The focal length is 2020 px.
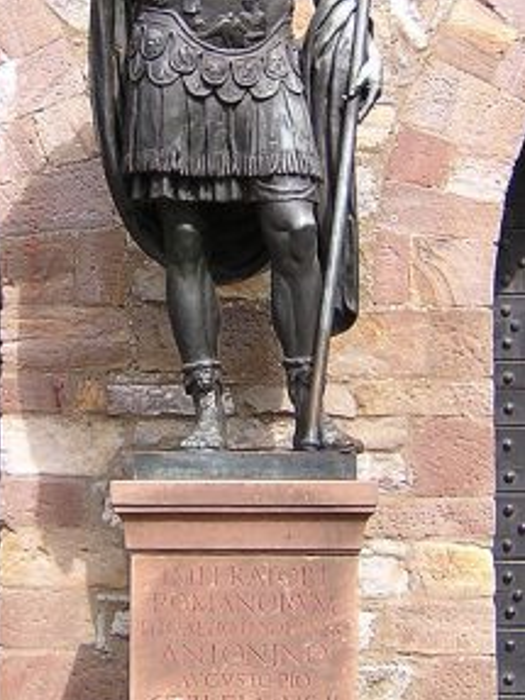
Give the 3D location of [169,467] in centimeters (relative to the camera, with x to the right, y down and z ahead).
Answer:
(-25, 31, 538)

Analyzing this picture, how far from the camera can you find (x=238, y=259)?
19.0 ft

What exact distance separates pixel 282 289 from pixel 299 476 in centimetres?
55

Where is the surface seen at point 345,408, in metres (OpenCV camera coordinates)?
(0.26, 0.19, 6.42)

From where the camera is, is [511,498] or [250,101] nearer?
[250,101]

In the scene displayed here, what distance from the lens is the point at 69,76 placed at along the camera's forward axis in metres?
6.45

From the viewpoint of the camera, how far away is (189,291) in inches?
219

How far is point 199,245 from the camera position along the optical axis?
18.3ft

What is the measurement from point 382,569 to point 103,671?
93 cm

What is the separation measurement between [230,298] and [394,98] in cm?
83

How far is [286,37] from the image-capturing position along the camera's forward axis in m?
5.53

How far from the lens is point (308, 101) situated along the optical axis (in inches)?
221

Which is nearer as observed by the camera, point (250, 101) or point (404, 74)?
point (250, 101)

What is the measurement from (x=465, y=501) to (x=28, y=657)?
4.76 ft

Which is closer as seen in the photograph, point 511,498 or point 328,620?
point 328,620

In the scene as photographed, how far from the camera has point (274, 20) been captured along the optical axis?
550cm

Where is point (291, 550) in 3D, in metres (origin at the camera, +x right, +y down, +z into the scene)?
(0.08, 0.52, 5.26)

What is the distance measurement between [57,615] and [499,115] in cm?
211

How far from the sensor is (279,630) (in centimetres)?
526

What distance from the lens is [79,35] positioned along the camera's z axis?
6475 mm

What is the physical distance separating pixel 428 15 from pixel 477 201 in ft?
2.09
